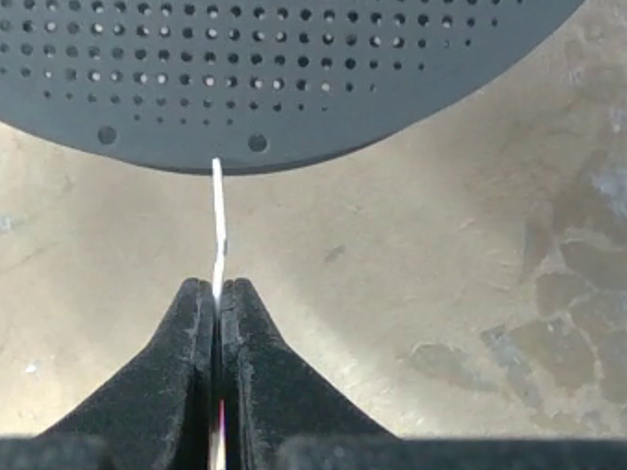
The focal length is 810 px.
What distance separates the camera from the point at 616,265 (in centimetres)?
29.5

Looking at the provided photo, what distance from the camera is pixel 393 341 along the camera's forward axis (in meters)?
0.315

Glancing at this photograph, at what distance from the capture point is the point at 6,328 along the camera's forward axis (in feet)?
1.273

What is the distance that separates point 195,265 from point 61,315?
74 mm

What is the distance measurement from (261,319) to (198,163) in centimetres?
4.5

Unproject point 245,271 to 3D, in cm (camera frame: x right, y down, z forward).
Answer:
(-3.1, 1.5, 34.9)

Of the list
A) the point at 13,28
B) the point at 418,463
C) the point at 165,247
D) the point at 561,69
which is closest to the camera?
the point at 418,463

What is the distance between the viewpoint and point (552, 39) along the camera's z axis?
0.333 metres

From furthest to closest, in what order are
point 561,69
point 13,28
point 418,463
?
point 561,69 > point 13,28 > point 418,463

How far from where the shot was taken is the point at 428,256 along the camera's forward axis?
321 millimetres

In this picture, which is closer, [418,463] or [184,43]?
[418,463]

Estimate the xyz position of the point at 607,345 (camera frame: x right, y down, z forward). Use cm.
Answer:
(9.9, 3.7, 28.7)

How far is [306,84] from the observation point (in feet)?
0.518

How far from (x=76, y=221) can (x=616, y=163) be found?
246mm

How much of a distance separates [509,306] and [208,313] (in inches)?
7.92

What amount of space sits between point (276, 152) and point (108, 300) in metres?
0.237

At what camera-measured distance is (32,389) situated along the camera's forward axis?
36.9 cm

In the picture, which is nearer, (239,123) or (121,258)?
(239,123)

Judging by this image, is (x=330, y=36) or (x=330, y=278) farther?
(x=330, y=278)

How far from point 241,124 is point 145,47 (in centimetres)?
2.4

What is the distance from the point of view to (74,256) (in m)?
0.387

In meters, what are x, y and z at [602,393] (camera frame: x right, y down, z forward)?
(0.095, 0.053, 0.282)

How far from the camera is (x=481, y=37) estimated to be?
157 mm
